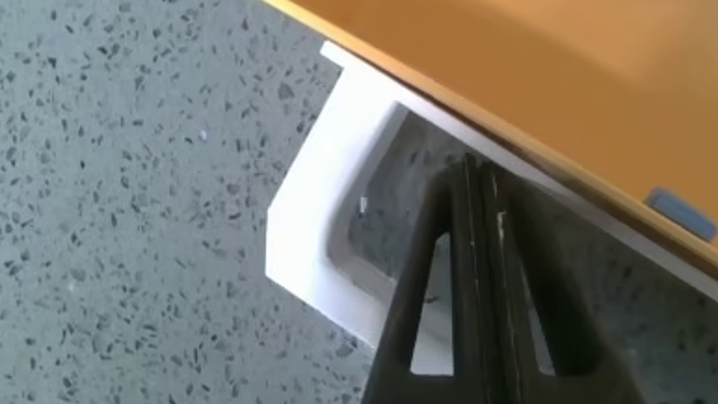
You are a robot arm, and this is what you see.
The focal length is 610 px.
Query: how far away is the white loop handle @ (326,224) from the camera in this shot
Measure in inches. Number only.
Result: 5.9
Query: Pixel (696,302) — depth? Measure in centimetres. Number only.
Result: 14.9
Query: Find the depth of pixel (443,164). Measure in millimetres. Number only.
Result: 165
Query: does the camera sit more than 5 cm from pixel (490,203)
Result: Yes.
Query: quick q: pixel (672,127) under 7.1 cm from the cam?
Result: No.
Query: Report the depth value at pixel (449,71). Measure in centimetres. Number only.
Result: 15.0
